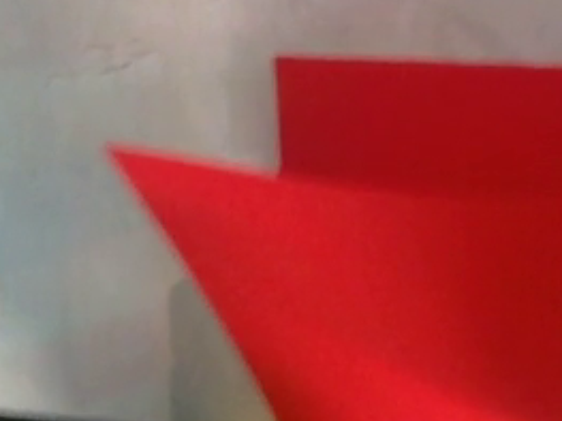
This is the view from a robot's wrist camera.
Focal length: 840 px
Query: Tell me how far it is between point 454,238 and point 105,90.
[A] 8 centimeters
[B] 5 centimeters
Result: [A]
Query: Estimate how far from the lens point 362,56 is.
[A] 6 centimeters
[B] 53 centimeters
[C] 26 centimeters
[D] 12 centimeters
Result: [D]
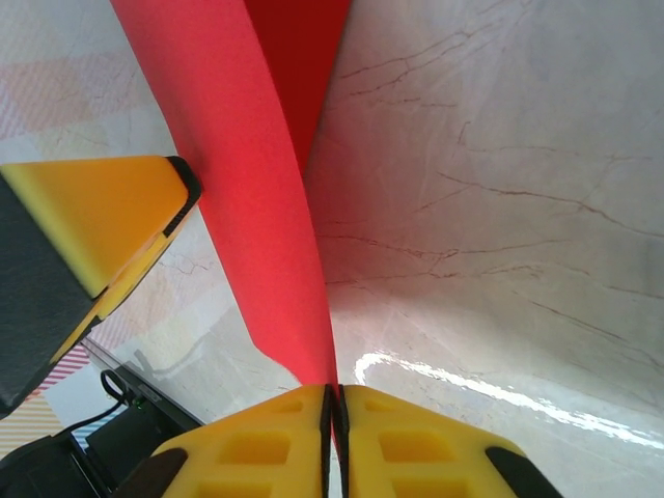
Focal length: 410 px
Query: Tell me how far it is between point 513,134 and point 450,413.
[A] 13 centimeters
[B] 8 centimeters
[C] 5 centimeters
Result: [B]
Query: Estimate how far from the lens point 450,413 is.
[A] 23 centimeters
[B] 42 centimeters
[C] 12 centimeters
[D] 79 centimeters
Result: [C]
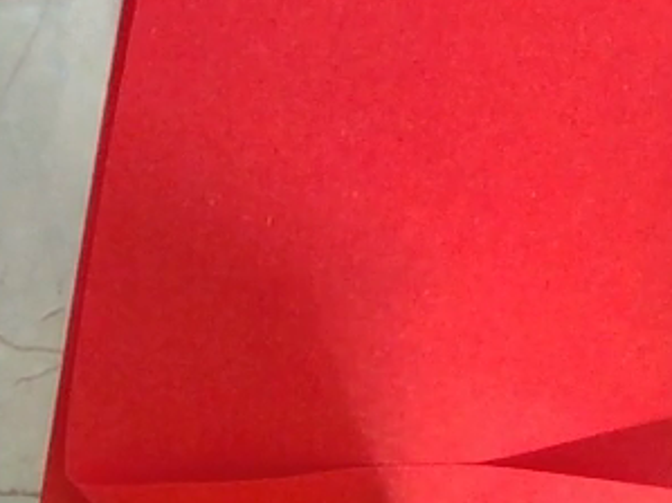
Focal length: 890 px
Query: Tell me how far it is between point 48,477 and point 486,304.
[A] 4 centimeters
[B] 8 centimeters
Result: [A]
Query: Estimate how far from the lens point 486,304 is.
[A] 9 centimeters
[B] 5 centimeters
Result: [A]
